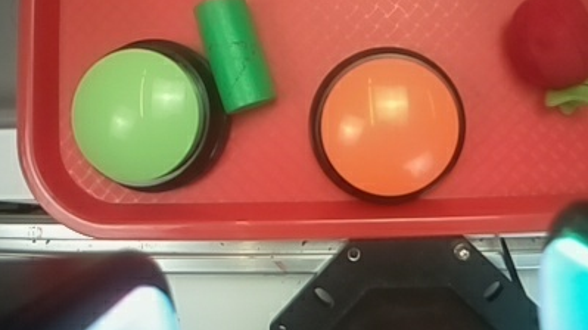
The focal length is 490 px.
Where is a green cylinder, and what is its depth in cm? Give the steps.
Location: (236, 52)
Endpoints: (209, 60), (259, 44)
Span in the image = sqrt((259 - 209)**2 + (60 - 44)**2) = 52 px
Physical span ~ 3.0 cm
Depth = focal length * physical span / span in the image = 490 * 3.0 / 52 = 28.3 cm
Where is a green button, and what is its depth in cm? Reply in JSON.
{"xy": [140, 115], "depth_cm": 24.7}
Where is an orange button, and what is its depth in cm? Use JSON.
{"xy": [388, 124], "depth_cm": 25.6}
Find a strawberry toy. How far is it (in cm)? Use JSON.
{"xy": [556, 37], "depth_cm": 26.4}
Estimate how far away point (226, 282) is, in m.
0.294
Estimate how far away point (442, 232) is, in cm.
27.5
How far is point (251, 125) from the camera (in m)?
0.291
